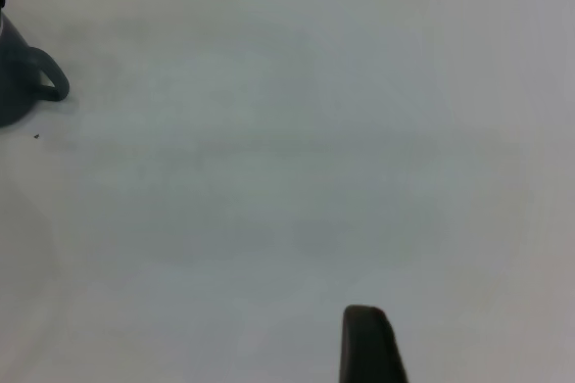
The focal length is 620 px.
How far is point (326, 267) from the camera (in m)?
0.45
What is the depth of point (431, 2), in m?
0.57
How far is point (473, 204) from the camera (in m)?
0.47
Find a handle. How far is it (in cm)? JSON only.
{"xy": [40, 58], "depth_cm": 49.7}
